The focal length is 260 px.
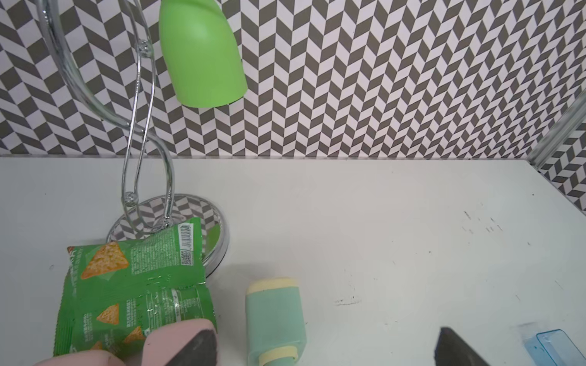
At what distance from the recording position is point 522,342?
1.082 ft

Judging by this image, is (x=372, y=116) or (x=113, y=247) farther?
(x=372, y=116)

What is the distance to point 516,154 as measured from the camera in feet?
2.116

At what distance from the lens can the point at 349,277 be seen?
14.72 inches

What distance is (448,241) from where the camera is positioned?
1.455 ft

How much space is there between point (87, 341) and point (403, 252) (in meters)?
0.410

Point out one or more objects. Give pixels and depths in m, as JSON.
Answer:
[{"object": "mint sharpener", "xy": [274, 320], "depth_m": 0.242}]

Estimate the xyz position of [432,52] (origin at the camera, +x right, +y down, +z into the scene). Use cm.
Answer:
(24.2, -21.0, 43.4)

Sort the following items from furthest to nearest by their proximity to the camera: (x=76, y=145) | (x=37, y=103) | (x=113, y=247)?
(x=76, y=145)
(x=37, y=103)
(x=113, y=247)

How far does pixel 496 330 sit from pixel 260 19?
0.526 meters

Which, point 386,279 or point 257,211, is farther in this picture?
point 257,211

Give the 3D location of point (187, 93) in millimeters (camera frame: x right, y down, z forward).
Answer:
(-112, -90, 295)

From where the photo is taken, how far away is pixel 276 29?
0.390 m

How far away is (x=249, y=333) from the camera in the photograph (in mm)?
240

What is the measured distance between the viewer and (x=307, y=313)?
33.3 cm

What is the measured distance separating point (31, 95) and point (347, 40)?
0.477 metres

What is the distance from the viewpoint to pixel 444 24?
0.406 metres

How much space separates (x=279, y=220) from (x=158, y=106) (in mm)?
268
